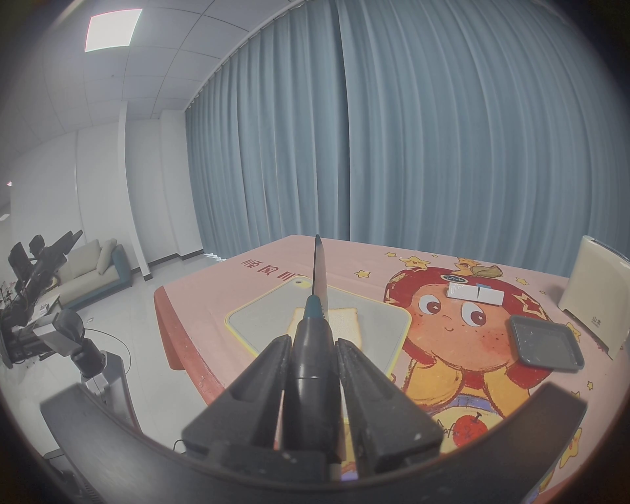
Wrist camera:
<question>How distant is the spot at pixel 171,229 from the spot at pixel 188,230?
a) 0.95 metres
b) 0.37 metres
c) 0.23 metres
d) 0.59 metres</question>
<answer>b) 0.37 metres</answer>
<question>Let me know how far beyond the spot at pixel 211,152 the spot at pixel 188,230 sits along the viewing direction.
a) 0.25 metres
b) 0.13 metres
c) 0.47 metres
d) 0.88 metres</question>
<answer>d) 0.88 metres</answer>
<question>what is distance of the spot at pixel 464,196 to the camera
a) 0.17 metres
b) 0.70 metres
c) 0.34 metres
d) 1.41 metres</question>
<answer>b) 0.70 metres</answer>
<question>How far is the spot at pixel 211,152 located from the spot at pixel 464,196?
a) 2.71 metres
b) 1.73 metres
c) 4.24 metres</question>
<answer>a) 2.71 metres</answer>
